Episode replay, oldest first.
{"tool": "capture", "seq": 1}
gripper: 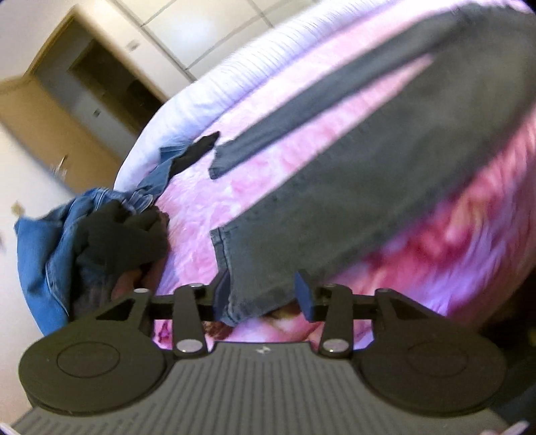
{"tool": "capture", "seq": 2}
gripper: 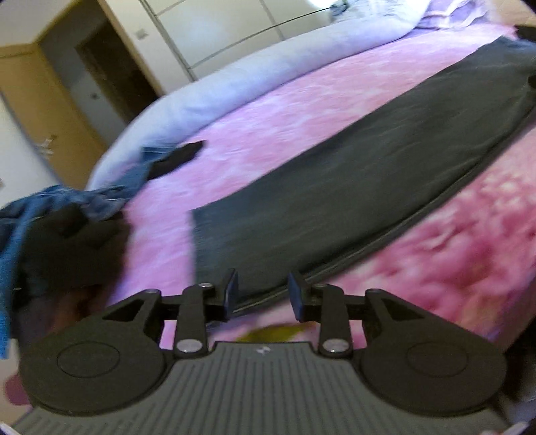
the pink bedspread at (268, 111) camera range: 58.2 centimeters
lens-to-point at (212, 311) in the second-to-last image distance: 9.1 centimeters
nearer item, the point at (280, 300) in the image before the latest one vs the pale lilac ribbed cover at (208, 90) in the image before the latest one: The point at (280, 300) in the image before the latest one
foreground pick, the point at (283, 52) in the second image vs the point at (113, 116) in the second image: The point at (283, 52) in the second image
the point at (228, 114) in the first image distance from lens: 72.4 centimeters
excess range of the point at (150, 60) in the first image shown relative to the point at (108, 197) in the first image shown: 92.4 centimeters
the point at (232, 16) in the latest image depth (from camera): 125.5 centimeters
